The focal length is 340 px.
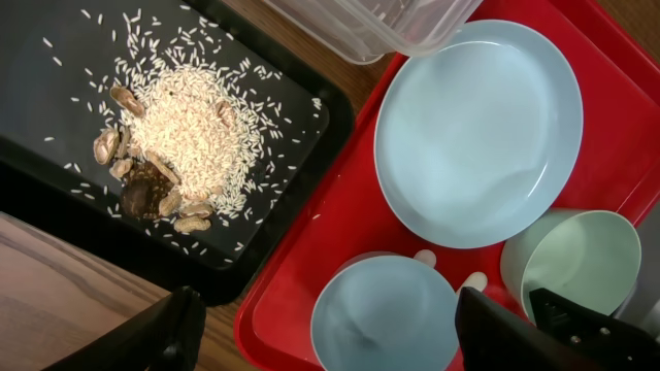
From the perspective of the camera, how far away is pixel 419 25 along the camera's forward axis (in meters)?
0.173

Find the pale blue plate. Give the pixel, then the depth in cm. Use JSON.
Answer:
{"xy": [480, 128], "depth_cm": 28.8}

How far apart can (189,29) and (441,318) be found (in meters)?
0.300

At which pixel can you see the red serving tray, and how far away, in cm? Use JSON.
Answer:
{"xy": [310, 259], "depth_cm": 29.4}

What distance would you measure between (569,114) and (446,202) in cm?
12.6

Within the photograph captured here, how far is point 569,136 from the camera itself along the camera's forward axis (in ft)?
0.938

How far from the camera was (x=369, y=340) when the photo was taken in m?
0.315

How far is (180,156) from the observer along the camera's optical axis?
24.8 cm

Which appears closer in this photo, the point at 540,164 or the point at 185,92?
the point at 185,92

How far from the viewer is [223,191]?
26.6 centimetres

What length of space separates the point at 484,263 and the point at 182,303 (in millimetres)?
309

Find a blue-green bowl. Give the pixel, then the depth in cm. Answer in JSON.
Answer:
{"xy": [387, 313], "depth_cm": 31.2}

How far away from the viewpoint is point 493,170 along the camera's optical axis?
0.300m

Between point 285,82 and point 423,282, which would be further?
point 423,282

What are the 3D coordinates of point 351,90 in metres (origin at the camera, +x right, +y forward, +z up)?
(0.016, 0.267, 0.077)

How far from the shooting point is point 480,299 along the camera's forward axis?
83 millimetres

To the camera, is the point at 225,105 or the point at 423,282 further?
the point at 423,282

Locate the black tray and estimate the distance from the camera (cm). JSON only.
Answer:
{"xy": [62, 166], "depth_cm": 24.2}

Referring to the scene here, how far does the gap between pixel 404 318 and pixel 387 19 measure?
25.9 centimetres

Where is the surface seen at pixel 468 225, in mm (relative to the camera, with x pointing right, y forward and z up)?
(127, 307, -35)

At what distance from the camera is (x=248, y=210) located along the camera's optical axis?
0.899 feet
